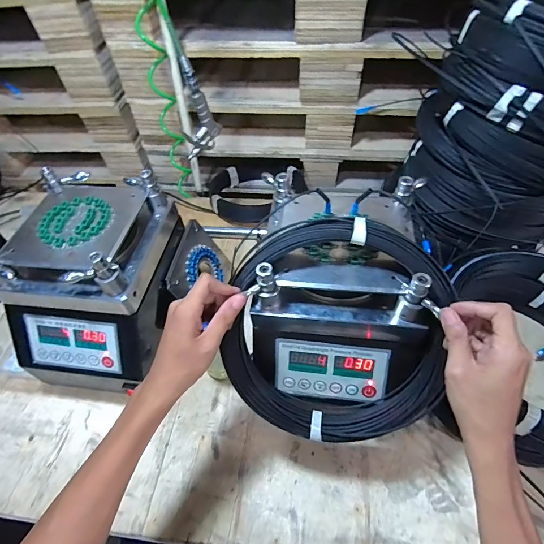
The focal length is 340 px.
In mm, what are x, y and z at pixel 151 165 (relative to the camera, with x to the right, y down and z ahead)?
(-365, -322, 1024)

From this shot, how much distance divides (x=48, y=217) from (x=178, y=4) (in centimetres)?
73.3

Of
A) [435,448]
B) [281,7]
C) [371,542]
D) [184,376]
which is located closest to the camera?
[184,376]

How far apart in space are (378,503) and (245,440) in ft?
0.72

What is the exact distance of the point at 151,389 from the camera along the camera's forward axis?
35.7 cm

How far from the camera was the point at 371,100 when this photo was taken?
2.623 ft

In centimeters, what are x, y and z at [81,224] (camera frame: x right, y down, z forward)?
(-27.9, -7.0, 49.6)

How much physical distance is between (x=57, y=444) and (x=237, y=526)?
0.34 meters

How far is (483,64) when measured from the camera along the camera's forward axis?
1.676 ft

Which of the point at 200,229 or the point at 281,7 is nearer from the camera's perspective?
the point at 200,229

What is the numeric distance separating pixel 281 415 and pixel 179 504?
0.753 ft

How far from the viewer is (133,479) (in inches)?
21.21

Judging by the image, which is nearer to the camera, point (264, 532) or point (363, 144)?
point (264, 532)

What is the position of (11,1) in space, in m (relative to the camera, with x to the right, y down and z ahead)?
(-0.577, -0.598, 0.748)

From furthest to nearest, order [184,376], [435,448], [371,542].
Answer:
[435,448], [371,542], [184,376]

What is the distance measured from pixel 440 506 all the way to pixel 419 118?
2.144 feet

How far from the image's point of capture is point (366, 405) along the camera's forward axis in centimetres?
45.9

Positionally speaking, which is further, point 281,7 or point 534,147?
point 281,7

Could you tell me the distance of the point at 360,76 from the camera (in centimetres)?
75.9

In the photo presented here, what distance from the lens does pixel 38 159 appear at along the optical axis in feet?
3.70

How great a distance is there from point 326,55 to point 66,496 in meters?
0.86

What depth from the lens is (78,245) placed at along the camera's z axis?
483 millimetres

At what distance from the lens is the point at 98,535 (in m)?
0.33
